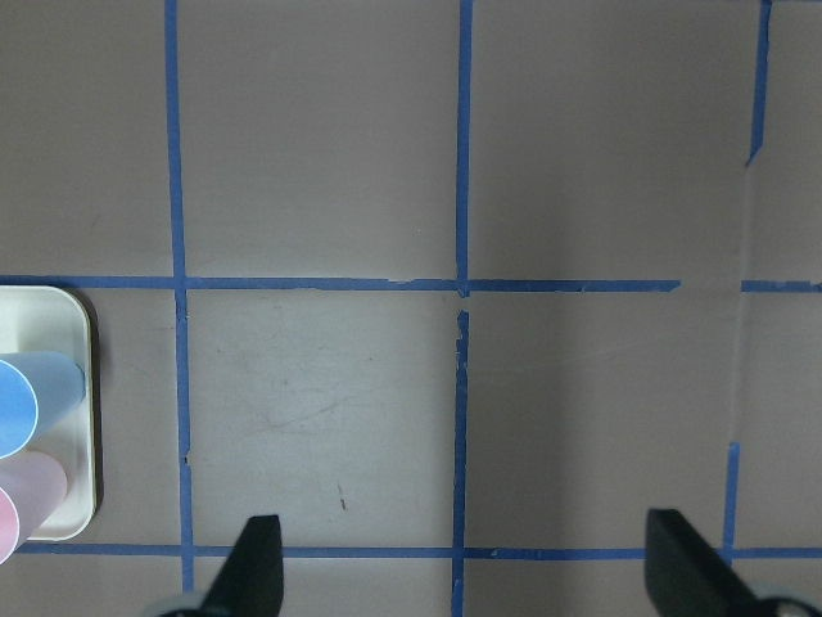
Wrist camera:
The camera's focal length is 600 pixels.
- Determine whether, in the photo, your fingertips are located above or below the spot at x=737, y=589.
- above
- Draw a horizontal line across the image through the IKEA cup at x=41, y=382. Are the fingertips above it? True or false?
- false
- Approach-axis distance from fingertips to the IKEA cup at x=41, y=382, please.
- 282 mm
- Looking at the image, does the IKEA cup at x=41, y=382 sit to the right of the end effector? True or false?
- false
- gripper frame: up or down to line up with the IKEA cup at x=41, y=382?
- down
